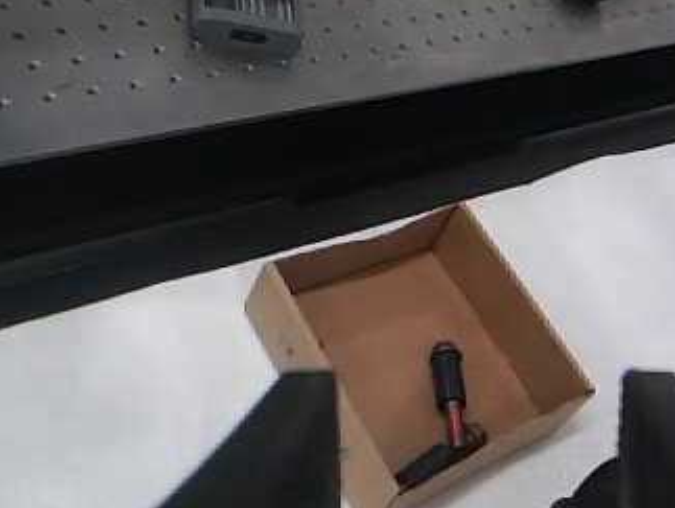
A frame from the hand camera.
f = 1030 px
Estimate how far from the lens the surface at (24, 335) is.
Answer:
56 cm
Where along the depth axis is the surface at (621, 231), counting from the camera?
Answer:
74 cm
How far is the surface at (111, 400) away from the surface at (24, 335)?
Answer:
6 cm
